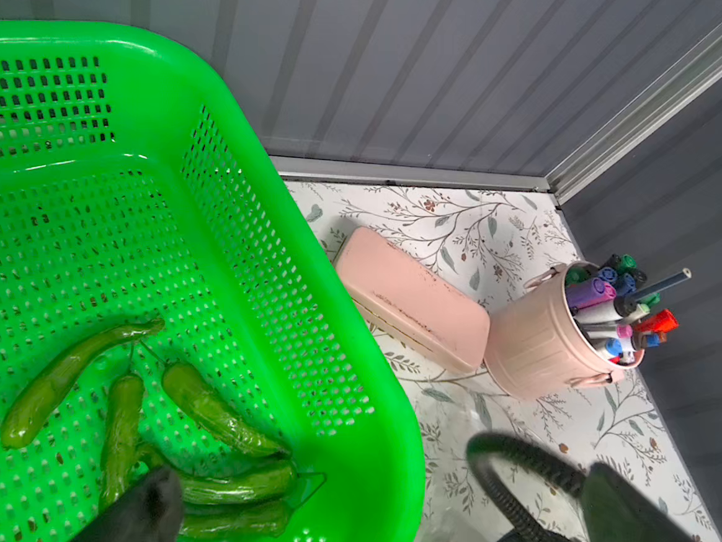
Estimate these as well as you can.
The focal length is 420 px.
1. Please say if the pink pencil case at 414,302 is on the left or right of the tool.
The pink pencil case at 414,302? right.
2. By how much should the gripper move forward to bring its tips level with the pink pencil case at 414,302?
Still 25.8 cm.
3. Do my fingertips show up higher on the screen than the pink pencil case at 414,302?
No.
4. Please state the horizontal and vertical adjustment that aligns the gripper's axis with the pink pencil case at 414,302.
It's 3.5 cm to the right and 12.7 cm down in the gripper's frame.
